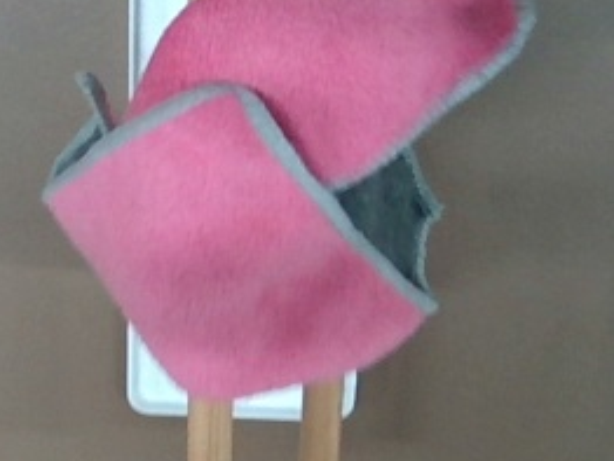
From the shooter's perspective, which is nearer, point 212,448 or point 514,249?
point 212,448

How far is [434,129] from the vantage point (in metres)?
0.395

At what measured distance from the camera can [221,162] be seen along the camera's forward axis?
0.243 meters

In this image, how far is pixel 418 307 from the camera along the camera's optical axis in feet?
1.000

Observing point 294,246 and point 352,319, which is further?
point 352,319

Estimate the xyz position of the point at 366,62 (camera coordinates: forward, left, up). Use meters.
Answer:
(0.246, -0.016, 0.045)

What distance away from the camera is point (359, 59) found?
24.6cm

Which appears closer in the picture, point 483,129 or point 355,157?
point 355,157

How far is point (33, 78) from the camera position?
0.372m

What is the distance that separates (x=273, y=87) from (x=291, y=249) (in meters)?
0.048

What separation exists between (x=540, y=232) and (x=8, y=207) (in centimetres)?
23.6

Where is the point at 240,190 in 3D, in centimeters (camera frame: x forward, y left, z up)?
(24.8, 1.9, 1.1)

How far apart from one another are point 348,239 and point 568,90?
0.556 feet

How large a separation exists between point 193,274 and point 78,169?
0.155ft

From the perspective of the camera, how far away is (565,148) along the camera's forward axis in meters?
0.404

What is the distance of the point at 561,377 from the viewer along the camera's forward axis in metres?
0.441

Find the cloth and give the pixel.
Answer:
[291,169]

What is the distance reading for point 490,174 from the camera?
0.405 meters
